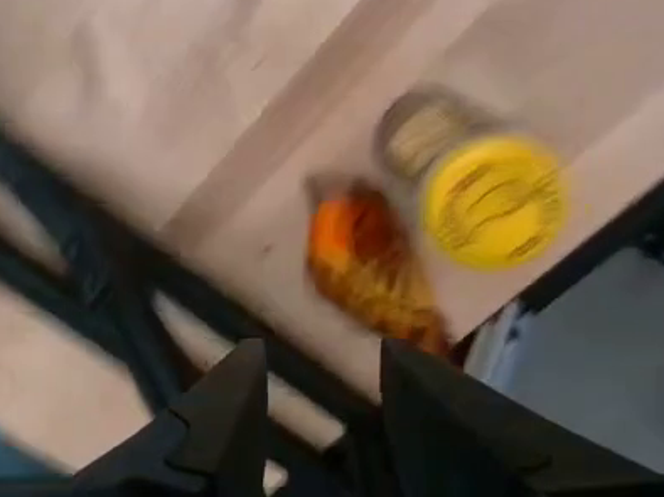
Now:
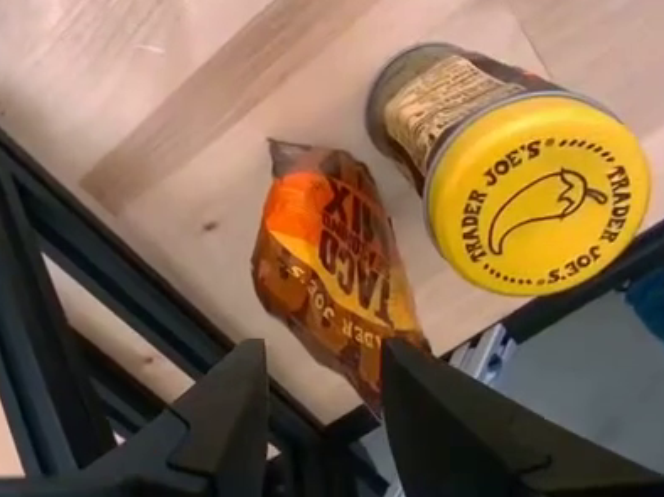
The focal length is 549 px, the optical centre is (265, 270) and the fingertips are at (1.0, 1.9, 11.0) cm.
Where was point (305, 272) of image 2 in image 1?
[343, 272]
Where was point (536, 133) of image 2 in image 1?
[481, 160]
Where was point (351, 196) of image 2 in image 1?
[371, 214]
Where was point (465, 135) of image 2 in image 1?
[437, 166]
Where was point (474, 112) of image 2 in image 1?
[441, 149]
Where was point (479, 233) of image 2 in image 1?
[457, 230]
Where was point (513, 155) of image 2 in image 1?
[468, 177]
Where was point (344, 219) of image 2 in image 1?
[368, 231]
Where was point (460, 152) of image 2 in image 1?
[435, 177]
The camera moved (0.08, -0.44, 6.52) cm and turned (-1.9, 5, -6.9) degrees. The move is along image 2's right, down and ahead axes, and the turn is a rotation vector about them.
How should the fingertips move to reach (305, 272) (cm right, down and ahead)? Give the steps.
Same point in image 1: (343, 272)
Lens distortion: small
Corrected for the turn = (343, 272) rotated by (1.9, -5, 6.9) degrees = (295, 260)
Parallax in y = 260 - 272 = -12 px
Pixels from centre = 260 - 270 = -10 px
Depth = (focal length × move down - pixels from centre × move ahead) / parallax = (549 × (-0.44) - (-10) × 6.52) / (-12) = (-241.56 - (-65.2)) / (-12) = -176.36 / (-12) = 14.7 cm
Right of the camera = (x - centre x) × depth / focal length = (305 - 265) × 14.7 / 549 = 1.1 cm
Down from the camera = (y - centre y) × depth / focal length = (272 - 270) × 14.7 / 549 = 0.1 cm
From the fingertips = (right, down, depth) - fingertips = (1.1, 0.1, 14.7) - (1.0, 1.9, 11.0) = (0.1, -1.8, 3.7) cm
Between the fingers? no
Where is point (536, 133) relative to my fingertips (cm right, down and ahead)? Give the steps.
Same point in image 1: (481, 160)
Lens distortion: small
Corrected for the turn = (481, 160) rotated by (1.9, -5, 6.9) degrees = (441, 168)
Parallax in x = 441 - 536 = -95 px
Pixels from centre = 441 - 265 = 176 px
Depth = (focal length × move right - pixels from centre × move ahead) / parallax = (549 × 0.08 - 176 × 6.52) / (-95) = (43.92 - 1147.52) / (-95) = -1103.6 / (-95) = 11.6 cm
Right of the camera = (x - centre x) × depth / focal length = (536 - 265) × 11.6 / 549 = 5.7 cm
Down from the camera = (y - centre y) × depth / focal length = (133 - 270) × 11.6 / 549 = -2.9 cm
From the fingertips = (right, down, depth) - fingertips = (5.7, -2.9, 11.6) - (1.0, 1.9, 11.0) = (4.7, -4.8, 0.6) cm
Between the fingers? no
